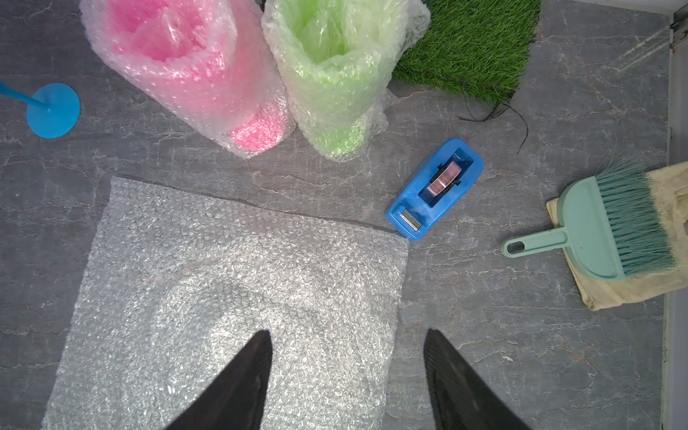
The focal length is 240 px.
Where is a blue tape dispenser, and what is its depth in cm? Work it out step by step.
Location: (448, 173)
Opposite edges: (415, 171), (452, 206)
Span in pixels = sqrt((452 - 415)^2 + (206 - 171)^2) = 51 px
True span: about 5.6 cm
Depth = focal length * true span / span in pixels = 240 * 5.6 / 51 = 26.4 cm
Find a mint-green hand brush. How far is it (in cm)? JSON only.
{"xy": [612, 236], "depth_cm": 29.3}
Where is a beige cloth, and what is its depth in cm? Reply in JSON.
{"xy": [603, 294], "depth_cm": 29.1}
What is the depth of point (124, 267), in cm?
31.1
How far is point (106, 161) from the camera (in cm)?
32.7
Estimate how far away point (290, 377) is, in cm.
29.5
